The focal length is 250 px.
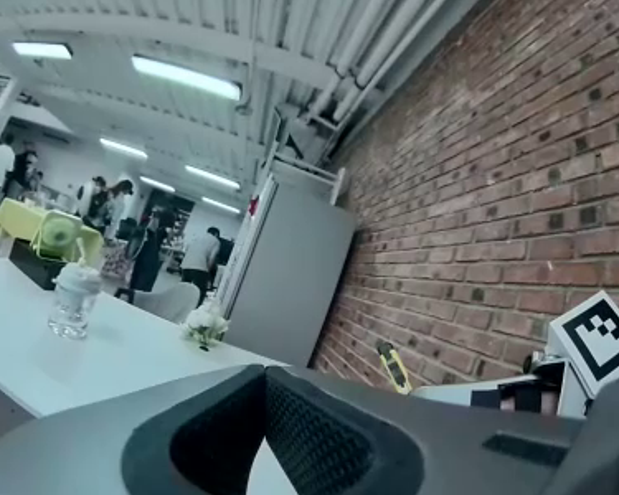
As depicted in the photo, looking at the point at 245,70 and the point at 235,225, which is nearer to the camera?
the point at 245,70

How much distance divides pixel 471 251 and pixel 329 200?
1.392 m

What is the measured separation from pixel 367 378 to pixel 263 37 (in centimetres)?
254.7

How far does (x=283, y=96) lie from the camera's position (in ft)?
8.253

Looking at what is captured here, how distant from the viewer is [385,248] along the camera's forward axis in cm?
118.8

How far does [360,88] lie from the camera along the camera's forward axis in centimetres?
168.6

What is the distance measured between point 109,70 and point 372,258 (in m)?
3.843

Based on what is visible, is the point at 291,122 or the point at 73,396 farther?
the point at 291,122

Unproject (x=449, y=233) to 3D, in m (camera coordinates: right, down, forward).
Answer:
(0.480, -0.046, 0.826)

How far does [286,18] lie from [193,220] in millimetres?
3146

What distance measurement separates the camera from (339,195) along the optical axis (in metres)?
2.143

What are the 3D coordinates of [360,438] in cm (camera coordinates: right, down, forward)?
(1.7, 5.5, 6.4)

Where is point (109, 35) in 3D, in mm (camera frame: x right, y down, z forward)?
(-2042, -2359, 1654)

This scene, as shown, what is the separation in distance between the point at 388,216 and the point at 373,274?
301 mm

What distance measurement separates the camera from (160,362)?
47.1cm

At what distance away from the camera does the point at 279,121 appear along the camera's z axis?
2.496 m

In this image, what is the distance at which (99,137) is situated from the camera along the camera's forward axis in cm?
311.8

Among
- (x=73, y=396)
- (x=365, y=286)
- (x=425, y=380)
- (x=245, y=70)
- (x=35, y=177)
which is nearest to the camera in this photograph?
(x=73, y=396)

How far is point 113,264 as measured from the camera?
114.29 inches

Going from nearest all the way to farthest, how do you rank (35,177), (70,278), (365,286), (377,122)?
(70,278) → (365,286) → (377,122) → (35,177)

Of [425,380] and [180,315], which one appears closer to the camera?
[425,380]

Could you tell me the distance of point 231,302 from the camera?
1.194m

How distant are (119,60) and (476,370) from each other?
13.090 feet
